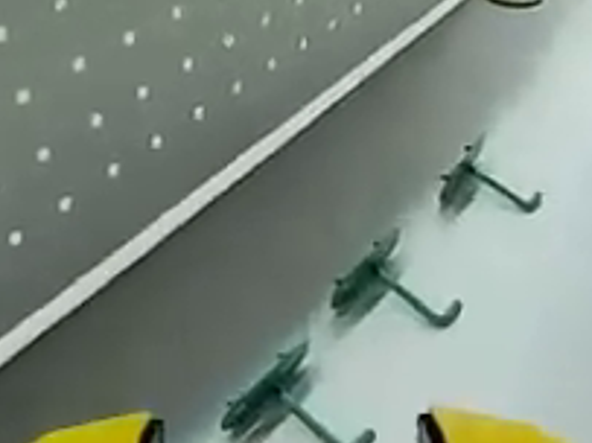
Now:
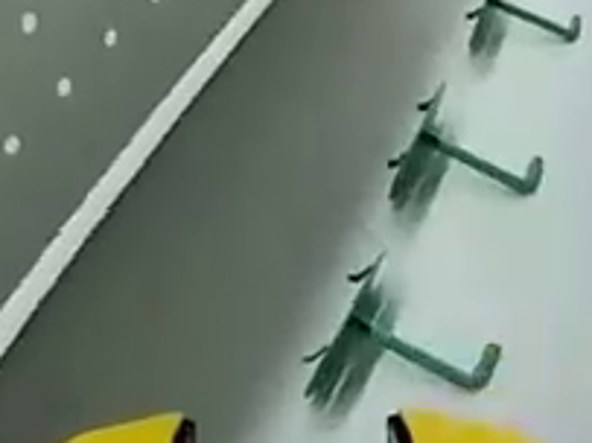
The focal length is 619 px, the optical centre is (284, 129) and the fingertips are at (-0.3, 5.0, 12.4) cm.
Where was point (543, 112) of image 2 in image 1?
[483, 267]
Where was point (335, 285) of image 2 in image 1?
[264, 357]
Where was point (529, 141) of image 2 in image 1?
[458, 287]
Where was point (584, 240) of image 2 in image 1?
[475, 373]
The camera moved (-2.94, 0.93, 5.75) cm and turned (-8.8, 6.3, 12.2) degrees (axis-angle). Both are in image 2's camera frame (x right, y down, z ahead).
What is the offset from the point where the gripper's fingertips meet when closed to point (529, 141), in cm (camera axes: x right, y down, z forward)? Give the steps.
Same point in image 1: (458, 287)
Lens distortion: large, but it mostly cancels out here
With the camera's turn undone = (458, 287) rotated by (8.8, -6.3, -12.2) degrees = (402, 156)
Parallax in x = 402 - 529 = -127 px
Pixels from centre = 402 - 284 = 118 px
Depth = (focal length · move right - pixels from centre · move ahead) / parallax = (619 · (-2.94) - 118 · 5.75) / (-127) = (-1819.86 - 678.5) / (-127) = -2498.36 / (-127) = 19.7 cm
Right of the camera ≈ 8.3 cm
Down from the camera ≈ 0.4 cm
Offset = (right, down, depth) - fingertips = (8.3, 0.4, 19.7) - (-0.3, 5.0, 12.4) = (8.6, -4.6, 7.3) cm
Would the fingertips close on that exact spot? no
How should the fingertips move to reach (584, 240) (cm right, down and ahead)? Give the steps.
Same point in image 1: (475, 373)
Lens distortion: large, but it mostly cancels out here
With the camera's turn undone = (475, 373) rotated by (8.8, -6.3, -12.2) degrees = (431, 229)
Parallax in x = 431 - 584 = -153 px
Pixels from centre = 431 - 284 = 147 px
Depth = (focal length · move right - pixels from centre · move ahead) / parallax = (619 · (-2.94) - 147 · 5.75) / (-153) = (-1819.86 - 845.25) / (-153) = -2665.11 / (-153) = 17.4 cm
Right of the camera ≈ 9.3 cm
Down from the camera ≈ 3.5 cm
Offset = (right, down, depth) - fingertips = (9.3, 3.5, 17.4) - (-0.3, 5.0, 12.4) = (9.6, -1.5, 5.0) cm
Would the fingertips close on that exact spot? no
